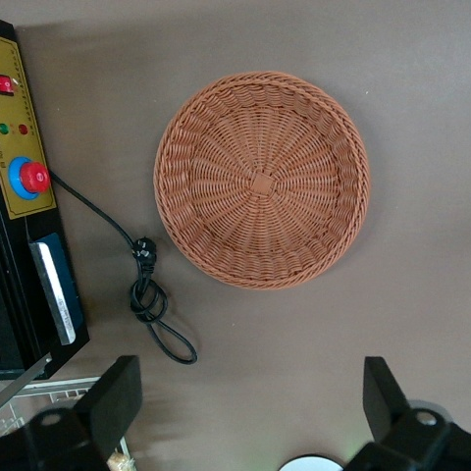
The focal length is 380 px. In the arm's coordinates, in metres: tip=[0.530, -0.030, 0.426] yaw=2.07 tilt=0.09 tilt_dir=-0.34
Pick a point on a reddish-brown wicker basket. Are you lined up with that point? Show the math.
Reddish-brown wicker basket: at (262, 179)
Where the gripper would land: (291, 214)
Error right in the picture: about -0.042 m
Error up in the picture: about 0.051 m
Picture right, in the arm's axes = (cos(yaw), sin(yaw)) = (cos(2.07), sin(2.07)) = (-0.479, 0.878)
Picture up, in the arm's axes = (-sin(yaw), cos(yaw)) = (-0.878, -0.479)
Move = error right * picture right + error up * picture up = -0.042 * (-0.479, 0.878) + 0.051 * (-0.878, -0.479) = (-0.025, -0.061) m
New position = tip + move = (0.530, -0.030) + (-0.025, -0.061) = (0.505, -0.091) m
Distance to move = sqrt((-0.025)^2 + (-0.061)^2) = 0.066 m
Lined up (within 0.02 m)? 0.066 >= 0.02, so no
